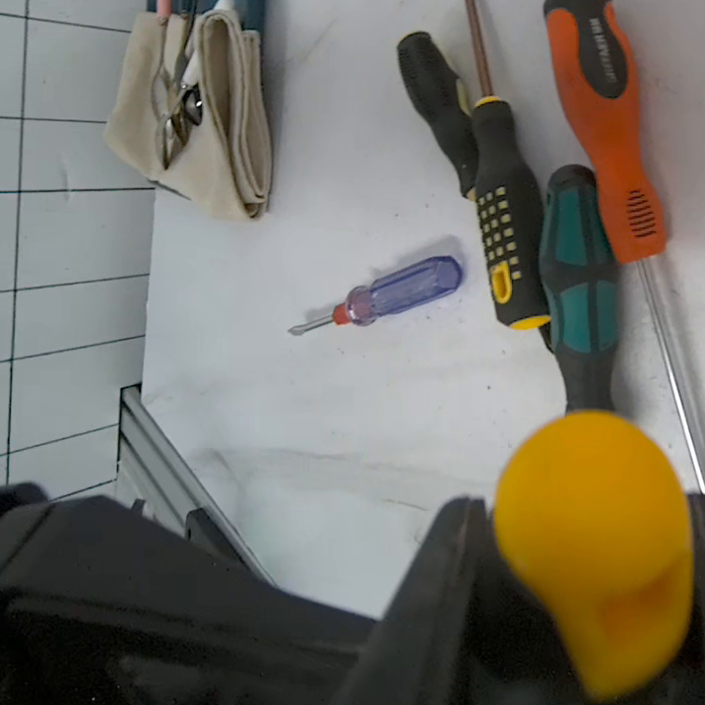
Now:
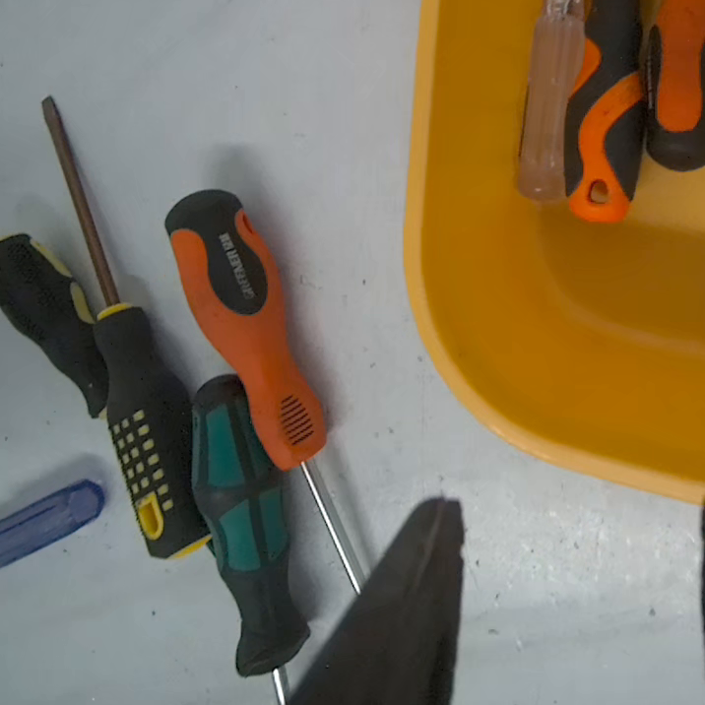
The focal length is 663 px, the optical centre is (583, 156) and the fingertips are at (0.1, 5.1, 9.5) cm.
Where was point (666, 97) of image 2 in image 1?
out of view
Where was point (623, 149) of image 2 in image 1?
out of view
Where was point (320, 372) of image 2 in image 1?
[663, 180]
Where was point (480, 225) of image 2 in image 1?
out of view
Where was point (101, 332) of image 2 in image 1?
[477, 118]
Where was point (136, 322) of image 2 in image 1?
[503, 114]
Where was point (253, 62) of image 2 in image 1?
out of view
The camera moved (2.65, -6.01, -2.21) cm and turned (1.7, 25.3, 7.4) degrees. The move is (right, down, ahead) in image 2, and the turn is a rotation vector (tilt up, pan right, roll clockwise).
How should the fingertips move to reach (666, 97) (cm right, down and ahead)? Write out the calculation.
In image 1: out of view, so can't triangulate
Depth: about 19.1 cm
Right of the camera = (x - centre x) * depth / focal length = (666 - 583) * 19.1 / 663 = 2.4 cm
Down from the camera = (y - centre y) * depth / focal length = (97 - 156) * 19.1 / 663 = -1.7 cm
From the fingertips = (right, down, depth) - fingertips = (2.4, -1.7, 19.1) - (0.1, 5.1, 9.5) = (2.3, -6.8, 9.6) cm
Between the fingers? no
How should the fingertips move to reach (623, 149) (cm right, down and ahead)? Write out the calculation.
In image 1: out of view, so can't triangulate
Depth: about 19.9 cm
Right of the camera = (x - centre x) * depth / focal length = (623 - 583) * 19.9 / 663 = 1.2 cm
Down from the camera = (y - centre y) * depth / focal length = (149 - 156) * 19.9 / 663 = -0.2 cm
From the fingertips = (right, down, depth) - fingertips = (1.2, -0.2, 19.9) - (0.1, 5.1, 9.5) = (1.1, -5.3, 10.4) cm
Between the fingers? no
